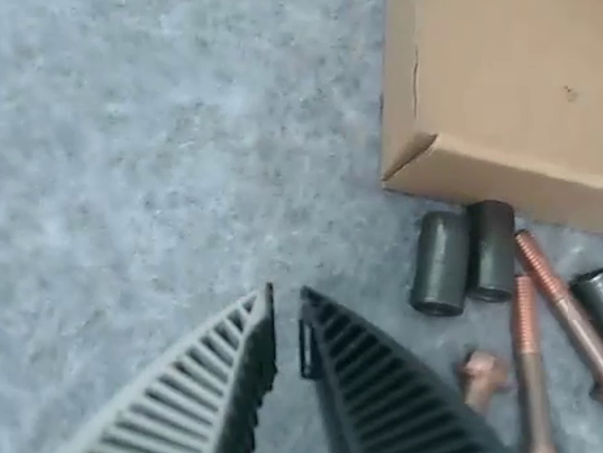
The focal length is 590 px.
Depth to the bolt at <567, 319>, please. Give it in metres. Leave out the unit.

0.216

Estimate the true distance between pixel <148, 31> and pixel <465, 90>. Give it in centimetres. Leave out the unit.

12.5

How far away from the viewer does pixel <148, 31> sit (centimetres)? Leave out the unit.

21.3

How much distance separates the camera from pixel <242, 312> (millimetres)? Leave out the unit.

117

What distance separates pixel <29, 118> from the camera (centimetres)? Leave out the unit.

19.1

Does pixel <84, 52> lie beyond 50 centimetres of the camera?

No

